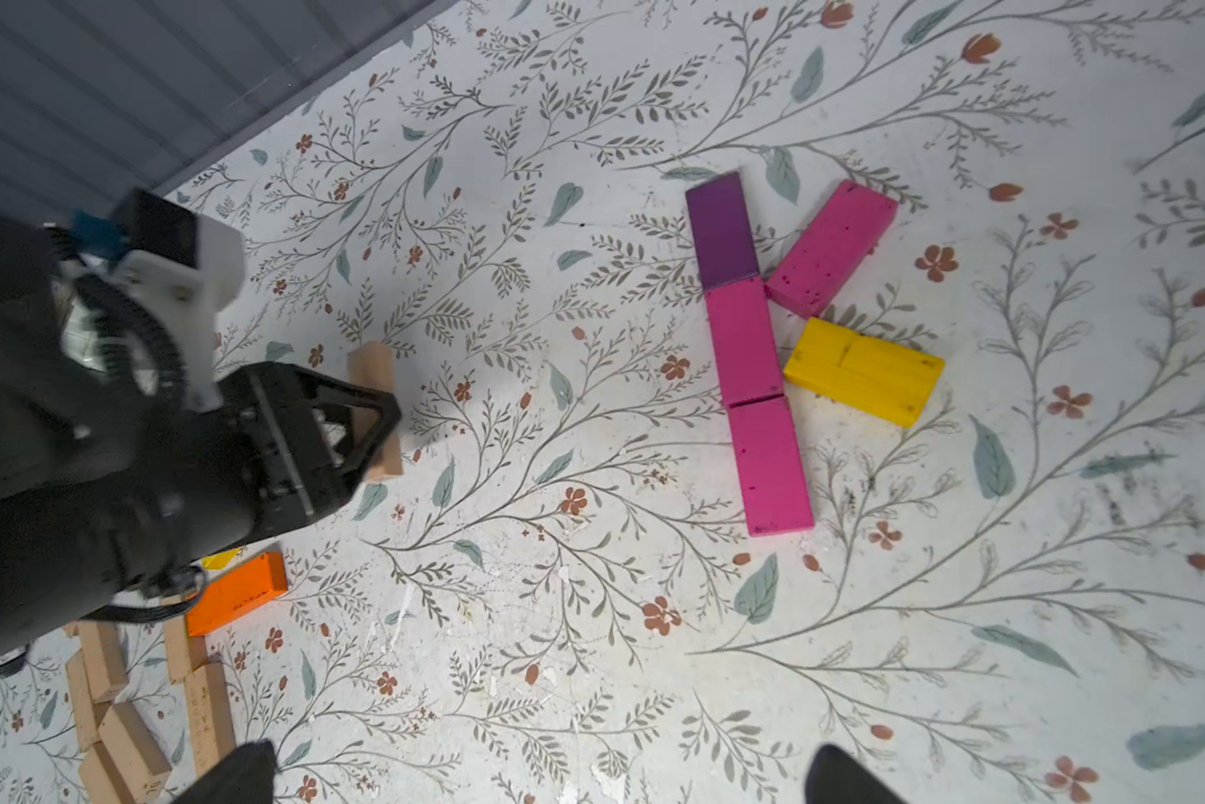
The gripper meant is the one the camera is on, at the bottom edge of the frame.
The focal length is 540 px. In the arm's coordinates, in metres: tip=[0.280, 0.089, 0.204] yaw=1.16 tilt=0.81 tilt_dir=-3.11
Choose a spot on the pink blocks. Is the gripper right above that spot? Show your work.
Pink blocks: at (747, 339)
Spot straight below the gripper: (705, 674)
Gap right in the image ≈ 0.033 m
Gap up in the image ≈ 0.155 m
Image right, in the arm's axes = (cos(yaw), sin(yaw)) = (cos(1.16), sin(1.16)) = (0.399, 0.917)
Image up, in the arm's axes = (-sin(yaw), cos(yaw)) = (-0.917, 0.399)
Move = gap right × image right + gap up × image up = 0.033 × (0.399, 0.917) + 0.155 × (-0.917, 0.399) = (-0.129, 0.092) m
Target = tip + move = (0.280, 0.089) + (-0.129, 0.092) = (0.151, 0.181) m
Distance to move = √((-0.129)² + 0.092²) = 0.158 m
Lined up (within 0.02 m)? 0.158 ≥ 0.02, so no
